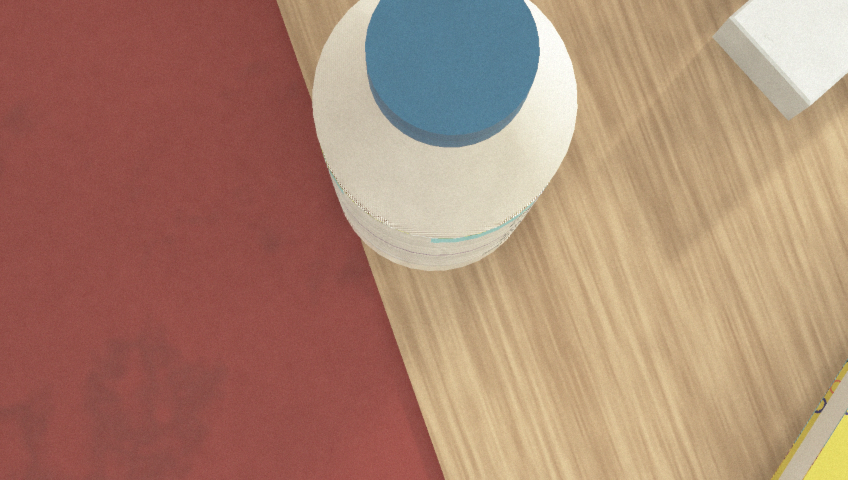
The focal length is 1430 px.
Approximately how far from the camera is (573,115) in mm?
286

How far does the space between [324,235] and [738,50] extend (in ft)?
0.398

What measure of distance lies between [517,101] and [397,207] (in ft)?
0.150

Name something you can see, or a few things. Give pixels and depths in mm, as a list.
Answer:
- bottle (442, 123): 243 mm

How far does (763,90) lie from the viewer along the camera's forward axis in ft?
1.269

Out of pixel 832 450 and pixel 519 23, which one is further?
pixel 832 450

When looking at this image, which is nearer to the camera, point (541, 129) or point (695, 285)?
point (541, 129)

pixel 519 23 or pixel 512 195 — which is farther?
pixel 512 195

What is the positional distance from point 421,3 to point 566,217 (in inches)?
5.87

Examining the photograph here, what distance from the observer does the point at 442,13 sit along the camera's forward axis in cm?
24.5

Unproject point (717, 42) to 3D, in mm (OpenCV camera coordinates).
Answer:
(80, -54, 389)

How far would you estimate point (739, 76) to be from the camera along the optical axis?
1.278 feet

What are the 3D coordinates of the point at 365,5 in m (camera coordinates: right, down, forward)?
(-0.012, -0.046, 0.283)

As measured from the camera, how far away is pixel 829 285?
15.12 inches

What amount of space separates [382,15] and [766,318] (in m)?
0.180

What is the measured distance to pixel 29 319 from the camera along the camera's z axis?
1.253 feet

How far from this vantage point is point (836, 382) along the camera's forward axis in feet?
1.248

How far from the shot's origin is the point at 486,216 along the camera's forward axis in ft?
0.927
